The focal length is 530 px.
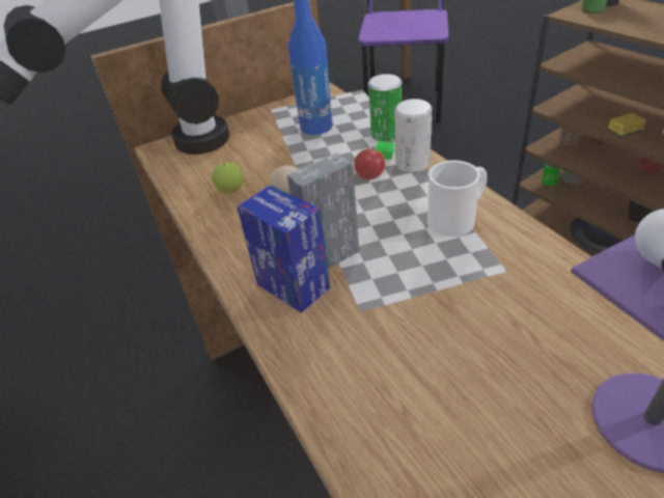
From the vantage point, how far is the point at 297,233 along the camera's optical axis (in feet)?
2.25

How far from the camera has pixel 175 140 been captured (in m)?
1.13

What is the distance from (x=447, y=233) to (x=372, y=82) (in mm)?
373

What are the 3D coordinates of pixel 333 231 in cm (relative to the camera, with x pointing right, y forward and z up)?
(0.2, 79.4, 2.6)

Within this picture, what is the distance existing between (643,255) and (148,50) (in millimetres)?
1051

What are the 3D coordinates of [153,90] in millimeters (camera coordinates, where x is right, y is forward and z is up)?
(-406, 1197, 359)

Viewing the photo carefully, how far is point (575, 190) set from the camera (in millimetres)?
2017

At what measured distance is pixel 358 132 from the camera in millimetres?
1148

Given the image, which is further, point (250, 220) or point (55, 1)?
point (55, 1)

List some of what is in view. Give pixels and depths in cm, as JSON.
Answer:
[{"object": "mug", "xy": [453, 202], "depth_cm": 81.8}, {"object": "can", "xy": [413, 135], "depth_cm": 95.5}, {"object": "box", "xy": [334, 202], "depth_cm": 76.3}]

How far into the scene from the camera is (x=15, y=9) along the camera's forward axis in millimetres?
965

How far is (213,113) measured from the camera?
1.10 metres

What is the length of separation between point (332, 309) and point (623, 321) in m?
0.39

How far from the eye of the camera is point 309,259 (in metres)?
0.73

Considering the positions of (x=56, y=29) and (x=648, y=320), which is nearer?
(x=648, y=320)

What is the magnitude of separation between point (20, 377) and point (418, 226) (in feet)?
5.21

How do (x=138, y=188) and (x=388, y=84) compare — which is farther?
(x=138, y=188)

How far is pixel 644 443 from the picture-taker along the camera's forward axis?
0.57 metres
